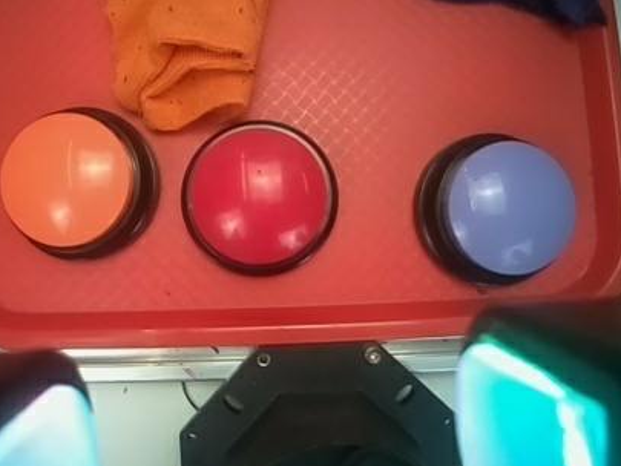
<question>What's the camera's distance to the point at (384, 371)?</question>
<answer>about 28.8cm</answer>
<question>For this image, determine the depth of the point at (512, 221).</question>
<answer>about 27.5cm</answer>
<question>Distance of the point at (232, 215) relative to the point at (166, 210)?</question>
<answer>about 5.0cm</answer>
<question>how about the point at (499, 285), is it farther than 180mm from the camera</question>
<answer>yes</answer>
